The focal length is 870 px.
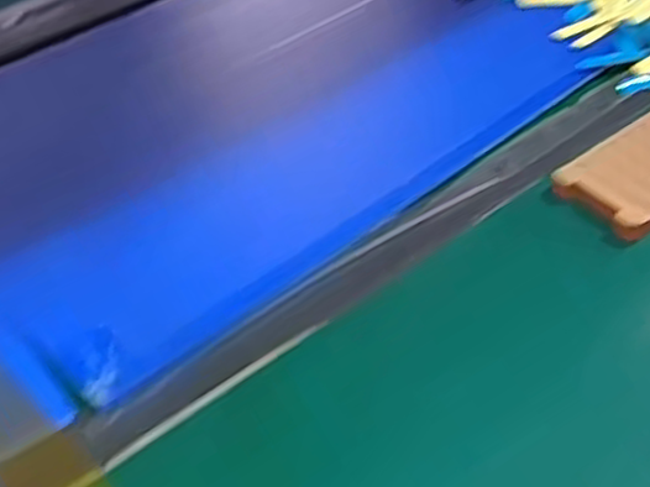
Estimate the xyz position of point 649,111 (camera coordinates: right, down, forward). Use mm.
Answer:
(245, -100, 622)

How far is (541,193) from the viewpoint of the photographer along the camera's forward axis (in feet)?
1.921

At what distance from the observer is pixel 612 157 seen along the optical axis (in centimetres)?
57.9

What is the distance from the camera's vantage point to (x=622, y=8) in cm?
73.5

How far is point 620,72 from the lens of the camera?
678 millimetres

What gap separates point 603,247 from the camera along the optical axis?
1.785 ft

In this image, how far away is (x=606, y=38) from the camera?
2.320 feet

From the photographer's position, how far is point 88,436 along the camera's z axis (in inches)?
19.59

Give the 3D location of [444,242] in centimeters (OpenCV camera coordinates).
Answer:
(8.2, 0.0, 57.7)

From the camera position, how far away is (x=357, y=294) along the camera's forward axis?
1.831 feet

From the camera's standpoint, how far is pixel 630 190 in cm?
55.4

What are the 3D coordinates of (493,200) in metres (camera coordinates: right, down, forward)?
(0.119, -0.030, 0.596)
